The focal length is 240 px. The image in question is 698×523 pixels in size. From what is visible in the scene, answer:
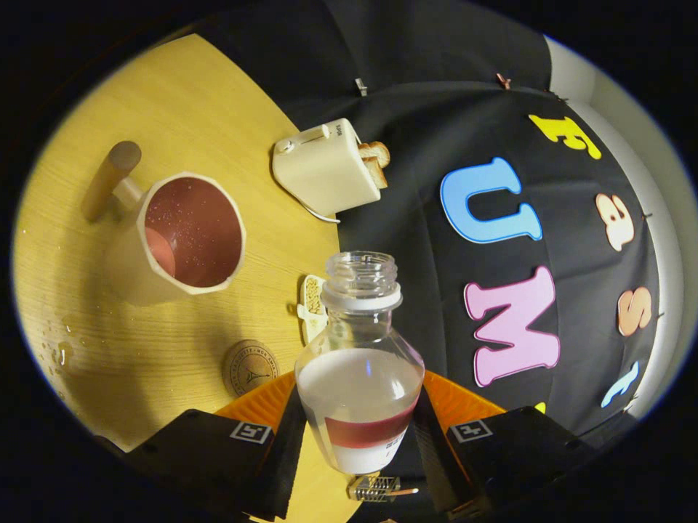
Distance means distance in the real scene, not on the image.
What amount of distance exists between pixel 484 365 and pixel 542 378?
230 mm

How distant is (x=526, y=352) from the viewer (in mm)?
487

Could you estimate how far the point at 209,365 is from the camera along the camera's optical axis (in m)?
0.181

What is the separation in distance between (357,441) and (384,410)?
0.036 meters

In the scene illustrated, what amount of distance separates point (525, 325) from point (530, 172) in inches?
22.94

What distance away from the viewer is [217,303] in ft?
0.745

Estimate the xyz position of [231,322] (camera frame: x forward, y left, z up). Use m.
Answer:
(0.236, 0.133, -0.077)

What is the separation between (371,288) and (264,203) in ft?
1.159

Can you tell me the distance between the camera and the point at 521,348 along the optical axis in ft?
1.623

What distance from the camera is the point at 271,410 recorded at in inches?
3.34

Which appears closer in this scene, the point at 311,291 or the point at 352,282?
the point at 352,282

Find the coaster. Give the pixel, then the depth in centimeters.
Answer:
[249, 367], 22.8 centimeters

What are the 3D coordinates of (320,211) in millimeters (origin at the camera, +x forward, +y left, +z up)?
(502, 63, 124)

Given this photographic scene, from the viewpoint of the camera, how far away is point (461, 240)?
613 mm

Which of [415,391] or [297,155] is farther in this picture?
[297,155]

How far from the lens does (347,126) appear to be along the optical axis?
1.218ft

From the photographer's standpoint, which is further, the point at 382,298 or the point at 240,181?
the point at 240,181

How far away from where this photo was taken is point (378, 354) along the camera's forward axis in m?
0.092

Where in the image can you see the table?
(95, 327)
